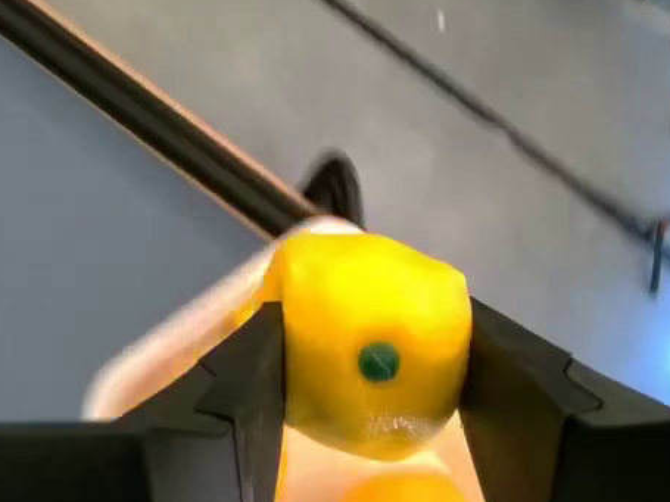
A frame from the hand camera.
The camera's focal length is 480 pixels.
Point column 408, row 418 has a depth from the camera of 8.9 cm.
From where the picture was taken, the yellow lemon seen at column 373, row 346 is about 8.5 cm away.
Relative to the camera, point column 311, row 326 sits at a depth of 8.8 cm.
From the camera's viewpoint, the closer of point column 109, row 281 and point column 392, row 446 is point column 392, row 446.
